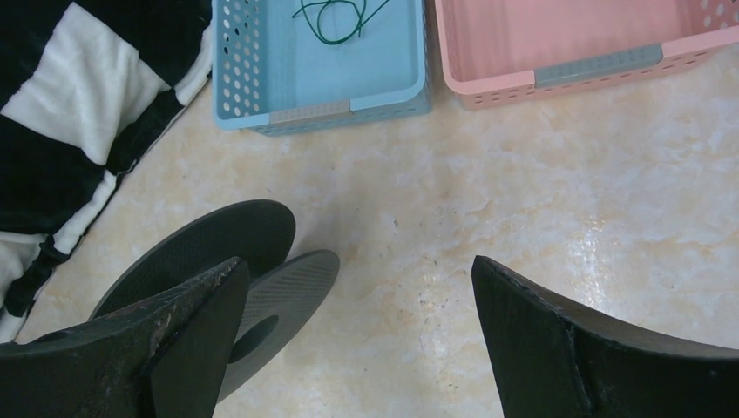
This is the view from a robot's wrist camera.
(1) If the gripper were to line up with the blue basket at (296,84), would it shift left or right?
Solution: left
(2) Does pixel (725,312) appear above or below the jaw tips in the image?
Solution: below
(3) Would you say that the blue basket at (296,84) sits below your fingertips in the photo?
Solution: no
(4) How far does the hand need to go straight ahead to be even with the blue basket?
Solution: 0.309m
